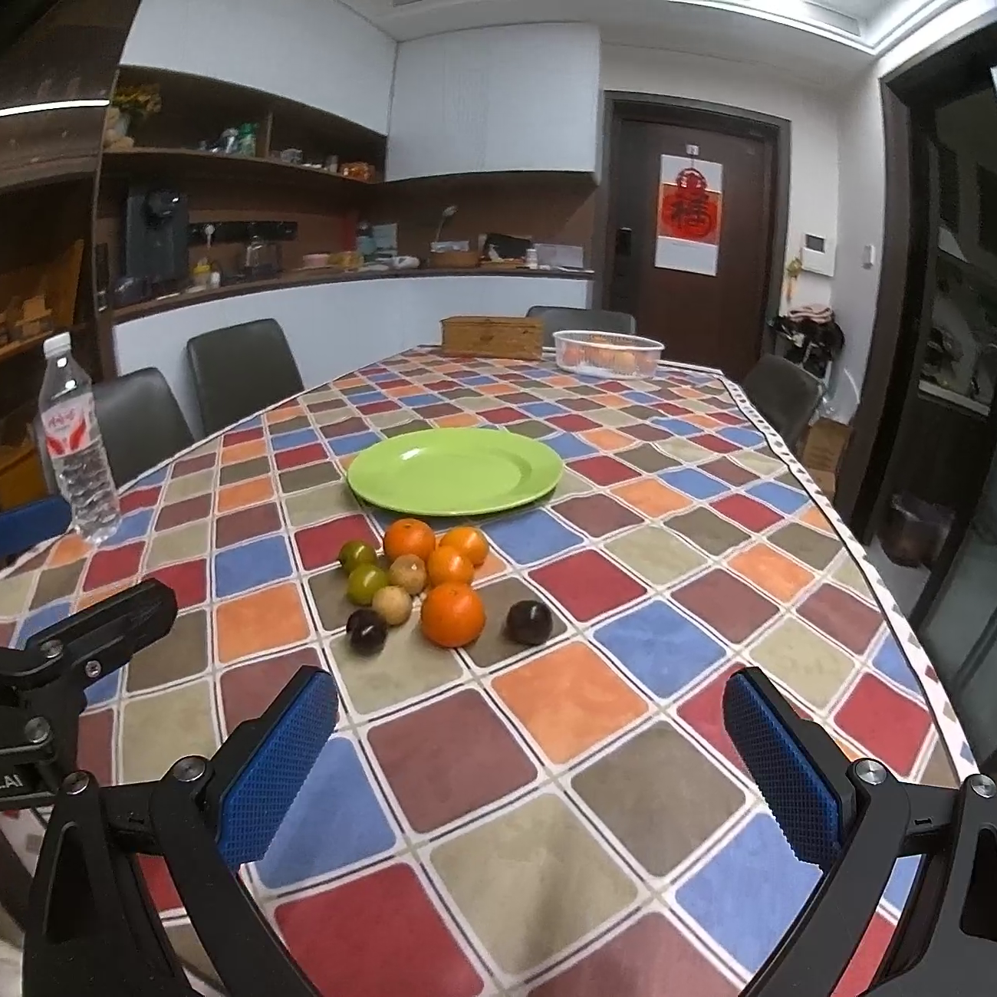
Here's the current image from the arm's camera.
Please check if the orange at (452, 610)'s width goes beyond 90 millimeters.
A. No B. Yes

A

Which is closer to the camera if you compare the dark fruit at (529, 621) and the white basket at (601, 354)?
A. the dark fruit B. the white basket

A

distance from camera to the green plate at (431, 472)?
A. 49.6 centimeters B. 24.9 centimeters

A

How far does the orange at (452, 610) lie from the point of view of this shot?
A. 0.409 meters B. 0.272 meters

B

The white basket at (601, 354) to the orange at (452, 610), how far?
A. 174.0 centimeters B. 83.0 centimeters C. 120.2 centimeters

B

